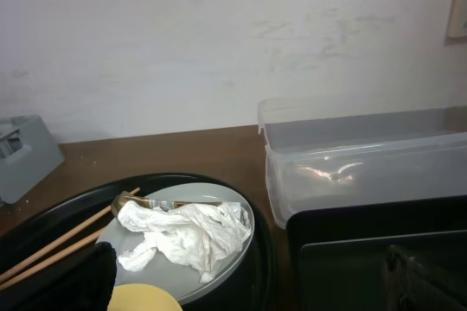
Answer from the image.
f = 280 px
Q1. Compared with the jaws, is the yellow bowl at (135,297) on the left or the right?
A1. Left.

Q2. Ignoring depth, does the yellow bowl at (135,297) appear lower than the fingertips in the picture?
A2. Yes.

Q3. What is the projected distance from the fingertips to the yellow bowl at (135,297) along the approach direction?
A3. 86 millimetres.

